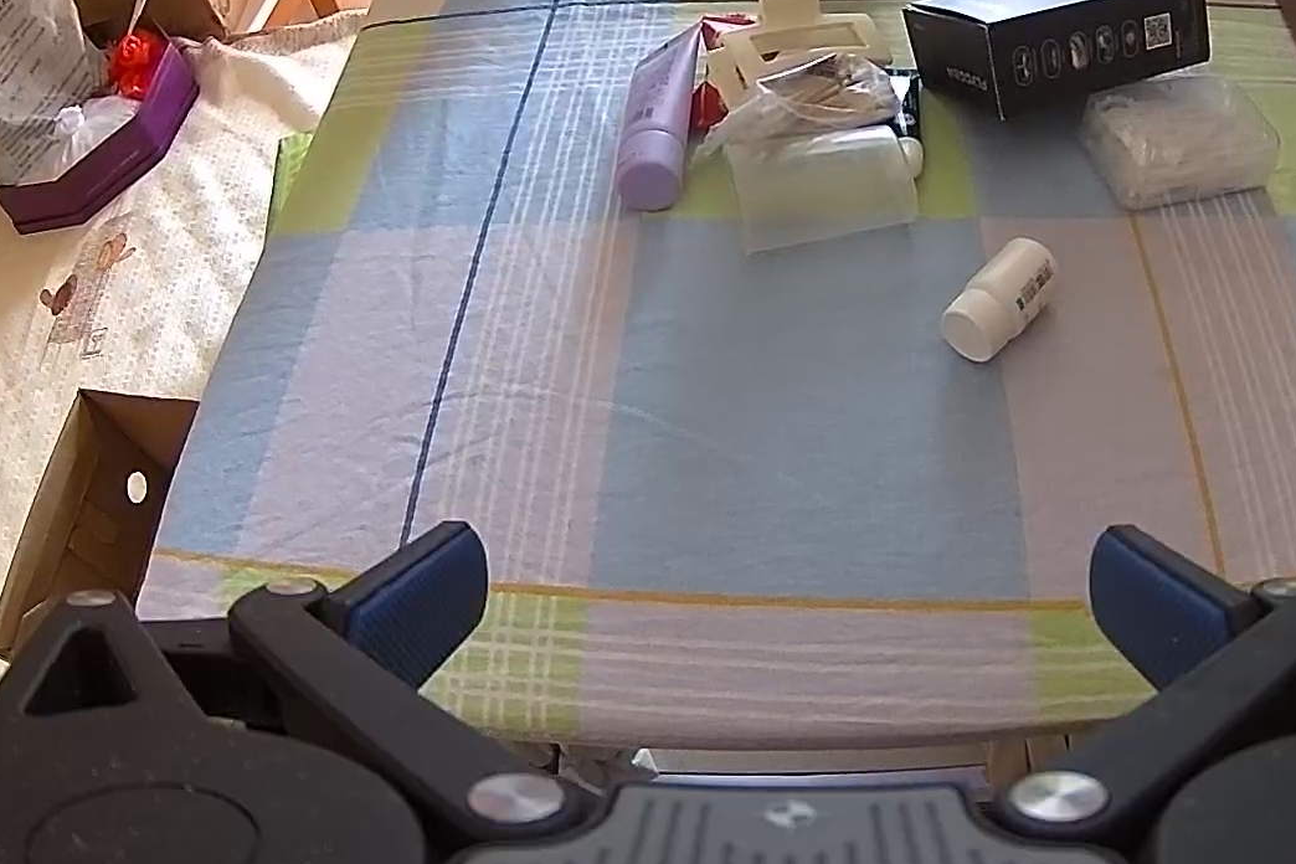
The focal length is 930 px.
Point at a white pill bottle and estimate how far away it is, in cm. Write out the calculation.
Location: (1001, 302)
Edges: (952, 349), (1050, 252)
Span in the image = √((1050 − 952)² + (349 − 252)²) = 138 px
Physical span ≈ 5.3 cm
Distance = focal length × physical span ÷ span in the image = 930 × 5.3 ÷ 138 = 35.7 cm
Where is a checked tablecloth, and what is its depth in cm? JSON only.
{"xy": [808, 438], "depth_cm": 32.5}
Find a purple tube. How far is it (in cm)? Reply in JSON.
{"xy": [656, 122], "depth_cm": 39.3}
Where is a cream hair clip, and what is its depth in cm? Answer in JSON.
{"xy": [790, 29], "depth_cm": 41.1}
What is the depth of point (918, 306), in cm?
36.0
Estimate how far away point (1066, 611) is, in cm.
28.0
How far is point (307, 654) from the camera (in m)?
0.079
